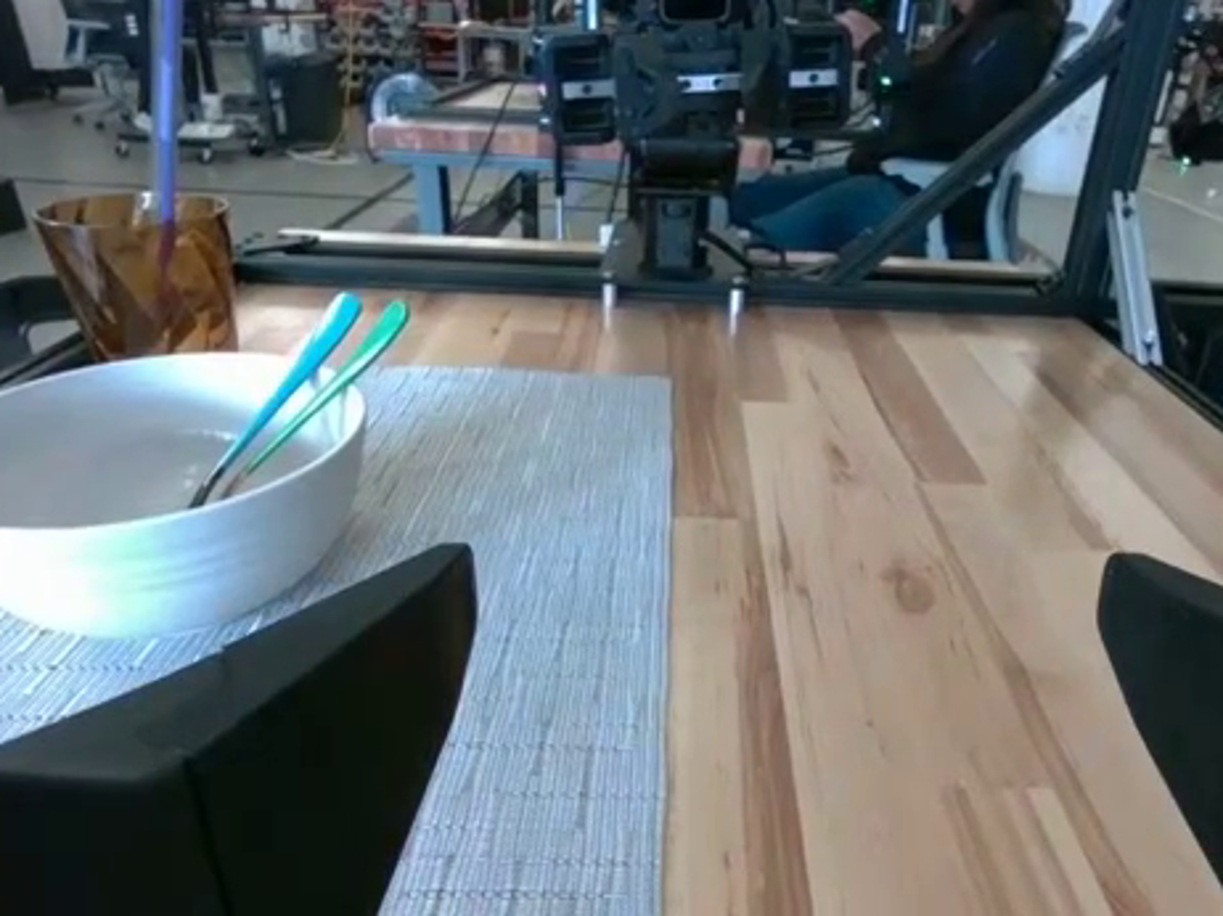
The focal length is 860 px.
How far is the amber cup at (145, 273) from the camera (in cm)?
45.0
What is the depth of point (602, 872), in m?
0.252
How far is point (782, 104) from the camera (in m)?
0.541
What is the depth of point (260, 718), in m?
0.064
